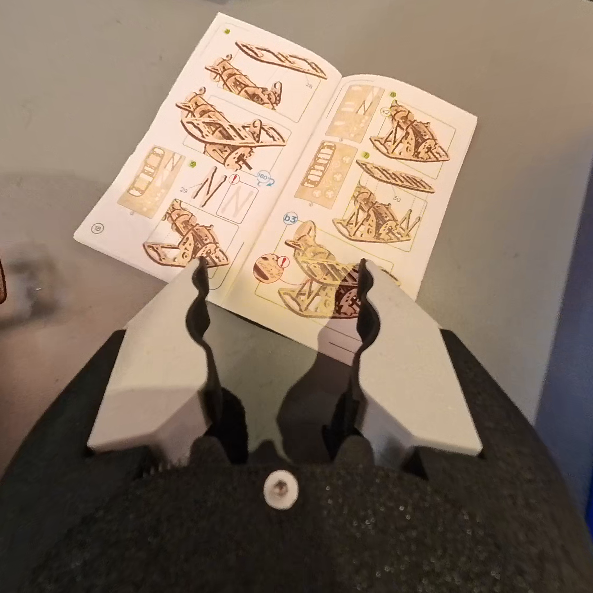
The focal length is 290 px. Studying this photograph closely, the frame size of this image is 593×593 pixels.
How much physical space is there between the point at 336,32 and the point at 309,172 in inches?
4.47

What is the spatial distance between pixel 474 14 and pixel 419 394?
0.885ft

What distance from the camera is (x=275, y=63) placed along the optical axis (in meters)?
0.184

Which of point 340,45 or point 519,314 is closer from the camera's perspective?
point 519,314

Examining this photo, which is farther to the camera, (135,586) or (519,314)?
(519,314)

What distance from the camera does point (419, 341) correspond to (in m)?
0.087

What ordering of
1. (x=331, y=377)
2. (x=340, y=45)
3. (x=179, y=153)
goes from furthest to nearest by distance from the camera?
(x=340, y=45) → (x=179, y=153) → (x=331, y=377)

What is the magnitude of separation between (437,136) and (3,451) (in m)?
0.277

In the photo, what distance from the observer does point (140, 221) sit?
0.156 metres

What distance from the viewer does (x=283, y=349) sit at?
5.65 inches

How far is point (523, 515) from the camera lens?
52 mm

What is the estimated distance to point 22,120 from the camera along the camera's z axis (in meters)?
0.169

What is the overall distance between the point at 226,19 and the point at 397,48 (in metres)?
0.118

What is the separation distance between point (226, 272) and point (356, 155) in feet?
0.333

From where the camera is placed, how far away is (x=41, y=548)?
0.046 meters

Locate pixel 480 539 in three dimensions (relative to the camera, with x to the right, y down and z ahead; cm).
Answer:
(2.8, 3.7, 4.6)

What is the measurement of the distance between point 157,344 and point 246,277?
7.3 cm

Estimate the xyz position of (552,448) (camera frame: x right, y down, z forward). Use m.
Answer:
(0.115, 0.069, 0.137)

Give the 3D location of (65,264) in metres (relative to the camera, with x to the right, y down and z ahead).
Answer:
(-0.123, -0.017, 0.149)

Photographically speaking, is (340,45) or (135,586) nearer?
(135,586)

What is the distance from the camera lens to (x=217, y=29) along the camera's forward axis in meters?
0.190

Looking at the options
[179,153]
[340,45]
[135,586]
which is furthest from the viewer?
[340,45]

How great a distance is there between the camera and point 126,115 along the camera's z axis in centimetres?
17.2
